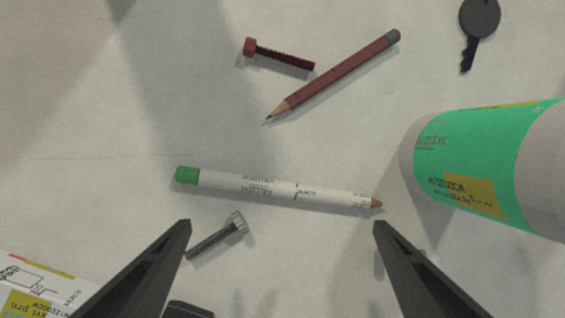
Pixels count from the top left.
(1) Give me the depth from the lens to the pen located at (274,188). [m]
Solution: about 0.162 m
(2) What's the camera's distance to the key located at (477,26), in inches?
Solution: about 7.1 in
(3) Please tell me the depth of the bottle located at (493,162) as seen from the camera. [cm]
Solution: about 11.4 cm
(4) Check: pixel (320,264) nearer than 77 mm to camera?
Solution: no
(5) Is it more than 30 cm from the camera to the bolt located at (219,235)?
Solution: no
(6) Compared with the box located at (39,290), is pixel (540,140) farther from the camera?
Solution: no
